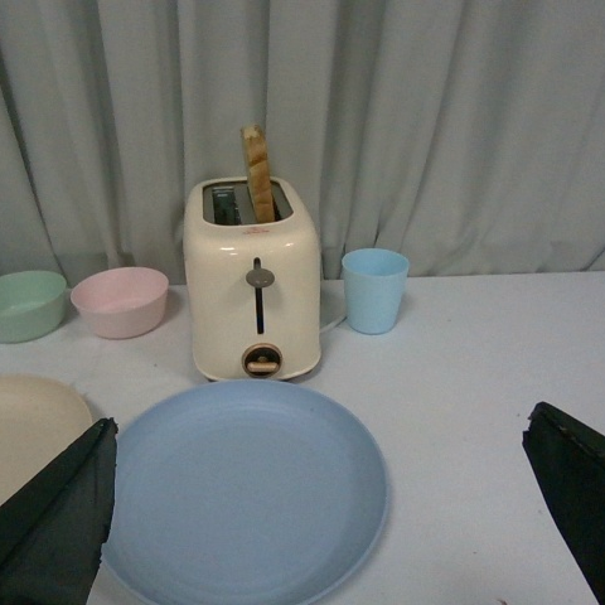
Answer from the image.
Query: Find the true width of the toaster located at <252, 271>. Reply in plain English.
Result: Measured across, the toaster located at <252, 271> comes to 0.127 meters.
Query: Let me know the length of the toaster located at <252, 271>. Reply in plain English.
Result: Along its longest axis, the toaster located at <252, 271> measures 0.184 meters.
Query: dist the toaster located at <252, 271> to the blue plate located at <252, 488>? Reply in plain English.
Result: distance from the toaster located at <252, 271> to the blue plate located at <252, 488> is roughly 0.179 meters
